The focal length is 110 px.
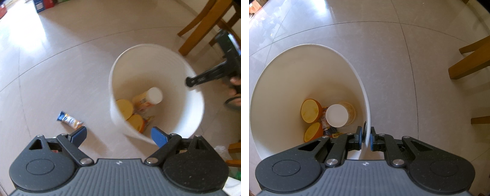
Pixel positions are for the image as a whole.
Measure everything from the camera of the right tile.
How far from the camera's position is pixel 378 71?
1.221 ft

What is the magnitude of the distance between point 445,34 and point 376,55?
17.44 inches

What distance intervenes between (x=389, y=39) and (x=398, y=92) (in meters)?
0.22

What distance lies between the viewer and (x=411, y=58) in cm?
38.4

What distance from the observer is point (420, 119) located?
360 millimetres

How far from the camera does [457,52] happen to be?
0.40 m

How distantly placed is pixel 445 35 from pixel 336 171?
705mm

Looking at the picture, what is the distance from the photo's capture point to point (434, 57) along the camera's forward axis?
389 millimetres

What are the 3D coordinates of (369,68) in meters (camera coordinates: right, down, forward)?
(-0.002, -0.134, 0.373)

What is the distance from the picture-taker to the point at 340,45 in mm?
389

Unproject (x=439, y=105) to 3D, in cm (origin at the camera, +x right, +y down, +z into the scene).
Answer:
(26.9, -0.6, 36.9)

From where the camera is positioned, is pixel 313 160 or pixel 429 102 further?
pixel 429 102

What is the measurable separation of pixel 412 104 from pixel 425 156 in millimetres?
325

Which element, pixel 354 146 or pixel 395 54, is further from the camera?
pixel 395 54

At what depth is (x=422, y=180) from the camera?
0.04 metres

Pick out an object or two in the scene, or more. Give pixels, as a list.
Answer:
- white-lidded canister (337, 115)

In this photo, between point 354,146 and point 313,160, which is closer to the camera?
point 313,160

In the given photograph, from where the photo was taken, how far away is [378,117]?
1.164 ft
